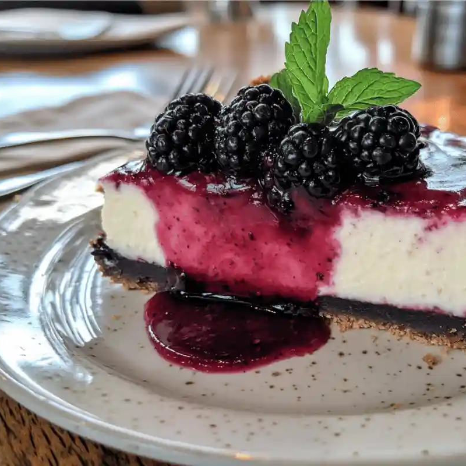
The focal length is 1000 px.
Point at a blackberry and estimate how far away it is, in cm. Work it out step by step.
Location: (251, 126)
Endpoints: (222, 168), (276, 89)
Apparent span = √((276 - 222)² + (168 - 89)²) = 96 px
Real span ≈ 2.4 cm
Depth = focal length × real span / apparent span = 1000 × 2.4 / 96 = 25.0 cm
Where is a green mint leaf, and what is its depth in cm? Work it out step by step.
Location: (371, 89)
Endpoints: (327, 95), (421, 84)
Apparent span = √((421 - 327)² + (95 - 84)²) = 95 px
Real span ≈ 2.3 cm
Depth = focal length × real span / apparent span = 1000 × 2.3 / 95 = 24.2 cm
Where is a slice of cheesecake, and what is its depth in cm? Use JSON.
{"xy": [358, 244], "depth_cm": 25.0}
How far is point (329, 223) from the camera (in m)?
0.251
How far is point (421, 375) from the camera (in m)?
0.232
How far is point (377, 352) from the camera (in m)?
0.242
